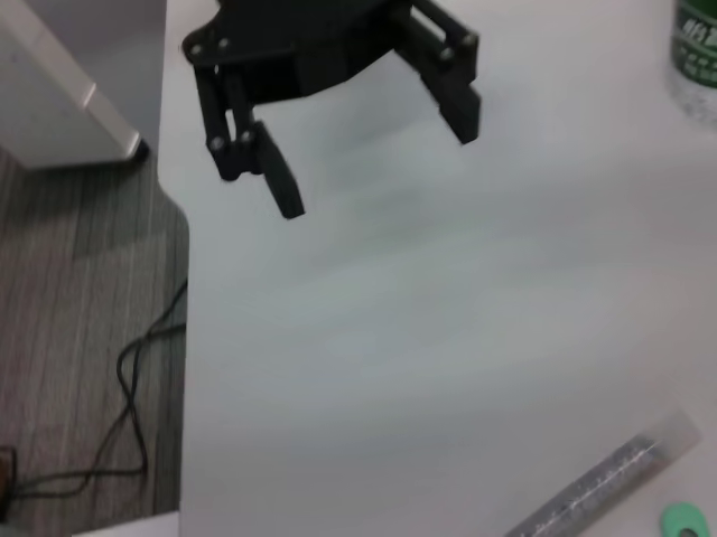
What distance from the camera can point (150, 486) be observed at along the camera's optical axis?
119.3 centimetres

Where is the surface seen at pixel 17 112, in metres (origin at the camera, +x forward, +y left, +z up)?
(1.538, 0.783, 0.355)

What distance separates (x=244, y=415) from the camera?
0.332 m

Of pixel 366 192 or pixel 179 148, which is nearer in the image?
pixel 366 192

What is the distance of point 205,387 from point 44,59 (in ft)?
4.362

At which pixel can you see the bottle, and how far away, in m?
[697,55], 0.308 m

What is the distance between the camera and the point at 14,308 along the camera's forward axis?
1571mm

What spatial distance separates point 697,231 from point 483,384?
0.121 metres

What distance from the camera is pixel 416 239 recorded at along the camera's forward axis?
359 mm

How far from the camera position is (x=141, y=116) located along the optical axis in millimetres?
937

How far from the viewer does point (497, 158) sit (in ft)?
1.225

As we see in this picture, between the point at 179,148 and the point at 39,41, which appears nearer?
the point at 179,148

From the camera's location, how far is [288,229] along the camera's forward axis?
0.392 metres

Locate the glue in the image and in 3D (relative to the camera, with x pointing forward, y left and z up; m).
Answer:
(605, 481), at (0.257, -0.090, -0.080)

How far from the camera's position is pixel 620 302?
30.5 cm

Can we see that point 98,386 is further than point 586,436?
Yes

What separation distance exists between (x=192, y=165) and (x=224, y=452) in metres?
0.208

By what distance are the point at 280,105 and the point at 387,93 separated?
76 millimetres

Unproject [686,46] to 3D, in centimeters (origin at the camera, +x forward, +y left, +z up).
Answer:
(31.2, -14.6, 10.2)
